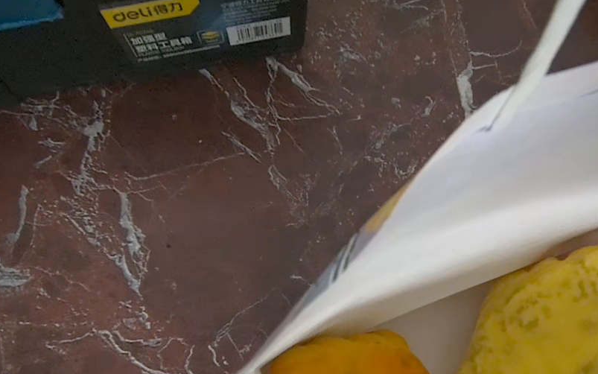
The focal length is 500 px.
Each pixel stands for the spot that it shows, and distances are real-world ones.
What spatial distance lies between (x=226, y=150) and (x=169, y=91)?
0.191ft

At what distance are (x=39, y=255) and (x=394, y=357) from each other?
24.6 cm

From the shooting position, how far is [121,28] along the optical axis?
322 mm

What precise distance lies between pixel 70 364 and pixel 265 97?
21.7 centimetres

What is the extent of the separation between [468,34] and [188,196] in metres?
0.245

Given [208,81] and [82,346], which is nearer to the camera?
[82,346]

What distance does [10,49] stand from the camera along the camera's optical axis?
318 mm

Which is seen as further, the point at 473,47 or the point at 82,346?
the point at 473,47

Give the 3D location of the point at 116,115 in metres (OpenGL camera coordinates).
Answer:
(-0.126, 0.044, -0.381)

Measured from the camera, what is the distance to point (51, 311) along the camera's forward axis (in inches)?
13.47

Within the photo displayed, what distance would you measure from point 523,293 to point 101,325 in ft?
0.876

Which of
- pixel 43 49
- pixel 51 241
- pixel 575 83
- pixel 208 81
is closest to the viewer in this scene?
pixel 575 83

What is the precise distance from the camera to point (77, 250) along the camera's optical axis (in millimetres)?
354

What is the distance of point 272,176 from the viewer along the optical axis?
36.9 centimetres

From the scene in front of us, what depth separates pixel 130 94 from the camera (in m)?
0.386

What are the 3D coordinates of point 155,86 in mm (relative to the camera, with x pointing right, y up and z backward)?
(-100, 64, -388)

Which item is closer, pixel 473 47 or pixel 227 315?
pixel 227 315

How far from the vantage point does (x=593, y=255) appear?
0.238 m

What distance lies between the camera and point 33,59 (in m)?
0.333

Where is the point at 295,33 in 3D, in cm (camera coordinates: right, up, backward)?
(0.0, 9.5, -36.6)

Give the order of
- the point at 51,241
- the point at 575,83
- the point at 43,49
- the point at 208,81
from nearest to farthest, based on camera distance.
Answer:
the point at 575,83 → the point at 43,49 → the point at 51,241 → the point at 208,81

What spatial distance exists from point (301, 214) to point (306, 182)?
2.3cm

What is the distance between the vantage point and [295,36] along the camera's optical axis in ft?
1.210
